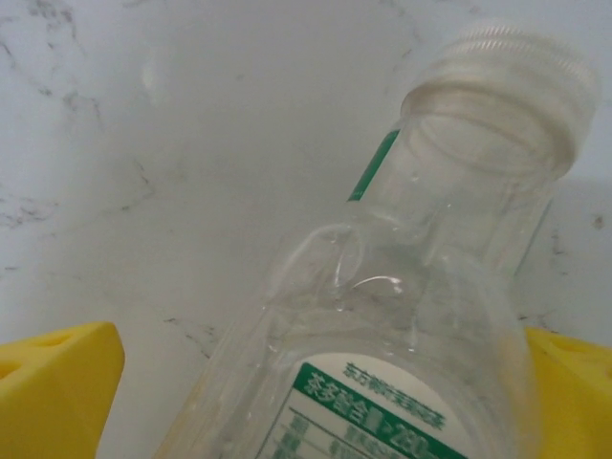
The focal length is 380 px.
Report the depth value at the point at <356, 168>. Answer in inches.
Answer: roughly 5 inches
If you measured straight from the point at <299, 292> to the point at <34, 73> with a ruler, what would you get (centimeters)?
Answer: roughly 11 centimeters
